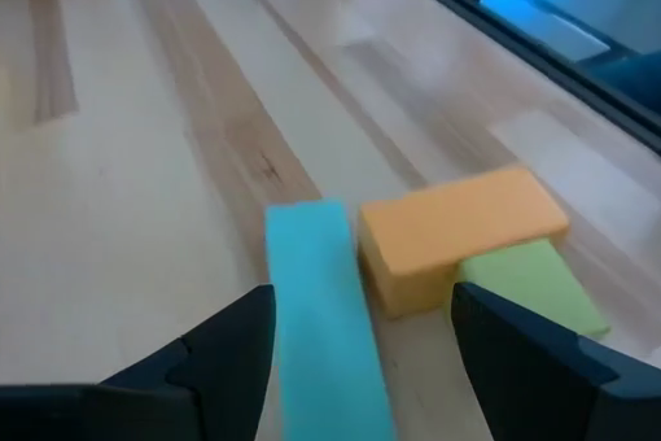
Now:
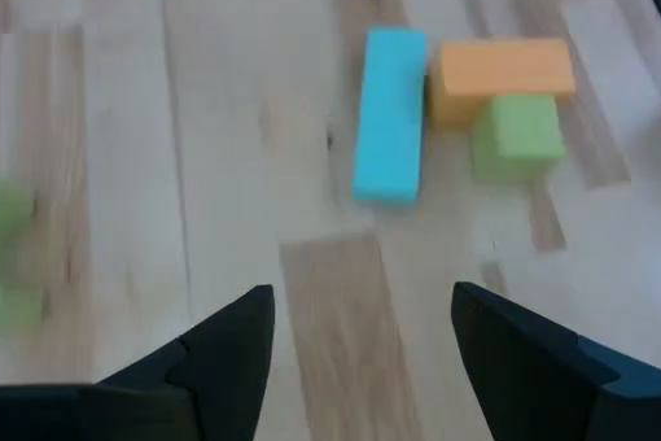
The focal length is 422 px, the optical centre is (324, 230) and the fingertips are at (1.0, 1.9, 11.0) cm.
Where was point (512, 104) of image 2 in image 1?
[496, 264]
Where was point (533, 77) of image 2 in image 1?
[506, 218]
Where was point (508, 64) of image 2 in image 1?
[464, 210]
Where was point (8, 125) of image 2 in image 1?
out of view
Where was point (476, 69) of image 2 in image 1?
[423, 228]
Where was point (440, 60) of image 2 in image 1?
[366, 227]
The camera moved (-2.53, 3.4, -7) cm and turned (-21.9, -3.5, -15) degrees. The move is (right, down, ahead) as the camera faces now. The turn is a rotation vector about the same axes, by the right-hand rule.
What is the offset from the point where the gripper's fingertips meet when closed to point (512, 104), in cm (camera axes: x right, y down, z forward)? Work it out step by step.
Same point in image 1: (496, 264)
Lens distortion: small
Corrected for the turn = (496, 264) rotated by (21.9, 3.5, 15) degrees = (537, 150)
Parallax in y = 150 - 104 = 46 px
Pixels from centre = 150 - 230 = -80 px
Depth = (focal length * move down - pixels from centre * move ahead) / parallax = (422 * 3.4 - (-80) * (-7)) / 46 = (1434.8 - 560) / 46 = 874.8 / 46 = 19.0 cm
Right of the camera = (x - centre x) * depth / focal length = (512 - 324) * 19.0 / 422 = 8.5 cm
Down from the camera = (y - centre y) * depth / focal length = (104 - 230) * 19.0 / 422 = -5.7 cm
From the fingertips = (right, down, depth) - fingertips = (8.5, -5.7, 19.0) - (1.0, 1.9, 11.0) = (7.5, -7.6, 8.0) cm
Between the fingers? no
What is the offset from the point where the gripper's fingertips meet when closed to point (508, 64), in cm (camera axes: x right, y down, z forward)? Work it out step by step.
Same point in image 1: (464, 210)
Lens distortion: small, but the shift is too small to rely on once the turn is undone
Depth by eye ~ 18.9 cm
Right of the camera ~ 8.4 cm
Down from the camera ~ -7.5 cm
From the fingertips = (right, down, depth) - fingertips = (8.4, -7.5, 18.9) - (1.0, 1.9, 11.0) = (7.4, -9.4, 7.9) cm
Between the fingers? no
